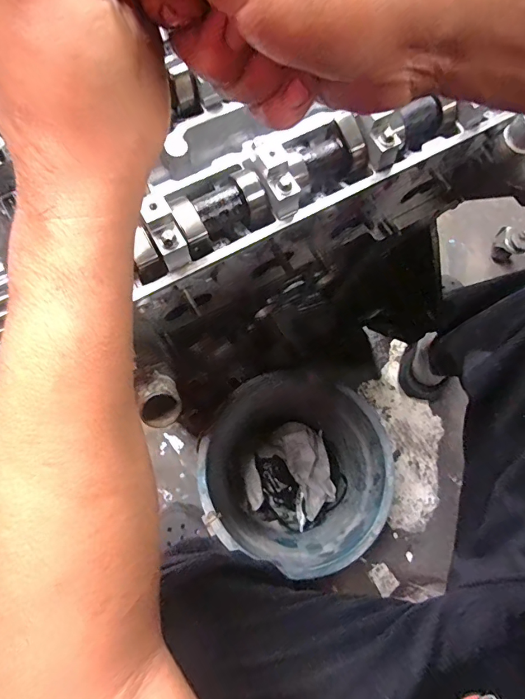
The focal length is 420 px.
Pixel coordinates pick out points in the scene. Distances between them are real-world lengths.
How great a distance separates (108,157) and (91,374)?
0.087 m

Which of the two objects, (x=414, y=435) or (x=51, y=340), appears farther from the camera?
(x=414, y=435)

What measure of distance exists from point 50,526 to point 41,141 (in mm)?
153

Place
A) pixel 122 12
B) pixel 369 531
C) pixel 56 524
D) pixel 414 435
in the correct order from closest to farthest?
pixel 122 12 → pixel 56 524 → pixel 369 531 → pixel 414 435

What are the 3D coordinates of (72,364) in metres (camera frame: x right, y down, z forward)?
(-0.078, 0.006, 0.171)

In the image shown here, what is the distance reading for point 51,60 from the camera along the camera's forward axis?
0.470ft

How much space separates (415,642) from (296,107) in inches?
16.69

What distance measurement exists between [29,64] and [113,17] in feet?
0.110

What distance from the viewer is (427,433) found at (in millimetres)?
831

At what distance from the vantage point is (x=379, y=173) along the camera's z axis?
340 millimetres

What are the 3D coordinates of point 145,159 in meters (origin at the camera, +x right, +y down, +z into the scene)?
(-0.050, -0.082, 0.180)

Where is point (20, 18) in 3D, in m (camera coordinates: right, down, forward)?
(-0.079, -0.108, 0.137)

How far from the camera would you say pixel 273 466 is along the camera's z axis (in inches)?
29.51

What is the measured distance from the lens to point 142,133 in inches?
6.81

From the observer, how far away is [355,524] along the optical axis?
1.976 feet

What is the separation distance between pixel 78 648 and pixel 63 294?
0.479 ft

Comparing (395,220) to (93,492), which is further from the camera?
(395,220)

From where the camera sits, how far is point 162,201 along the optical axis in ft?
0.928

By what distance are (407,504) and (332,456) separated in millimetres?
176

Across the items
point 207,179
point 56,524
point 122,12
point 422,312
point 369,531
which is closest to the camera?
point 122,12

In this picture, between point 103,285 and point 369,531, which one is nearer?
point 103,285

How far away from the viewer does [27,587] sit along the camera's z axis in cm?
17.1

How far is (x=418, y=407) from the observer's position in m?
0.845
